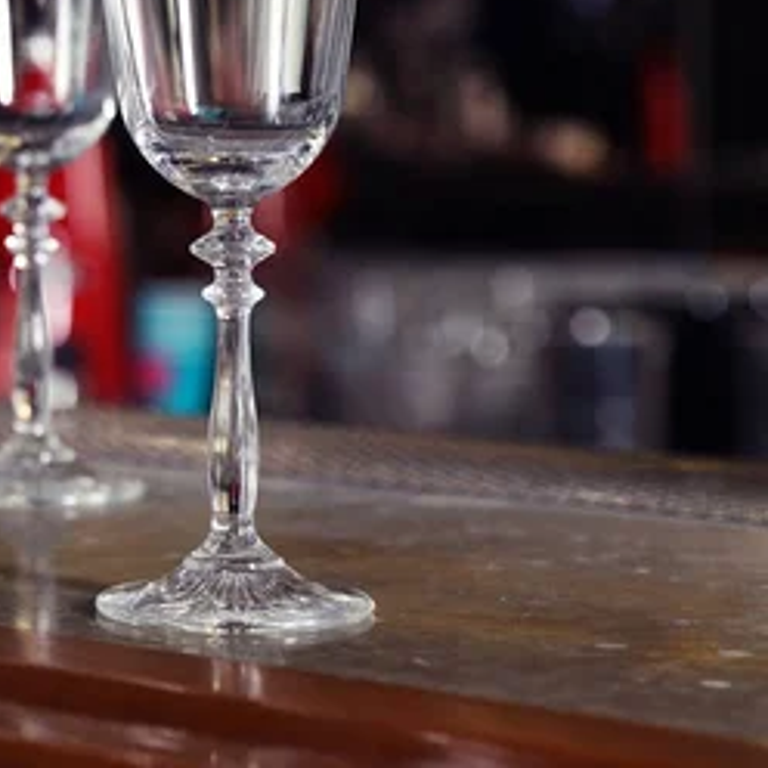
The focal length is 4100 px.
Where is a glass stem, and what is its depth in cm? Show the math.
Location: (233, 379)
Edges: (233, 205), (233, 552)
Apparent size = 552 - 205 = 347 px
Physical size ≈ 7.8 cm
Distance = focal length × physical size / apparent size = 4100 × 7.8 / 347 = 92.2 cm
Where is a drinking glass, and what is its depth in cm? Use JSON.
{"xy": [233, 128], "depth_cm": 91.6}
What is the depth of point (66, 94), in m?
1.084
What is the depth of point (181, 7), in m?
0.914
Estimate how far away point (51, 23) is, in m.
1.076
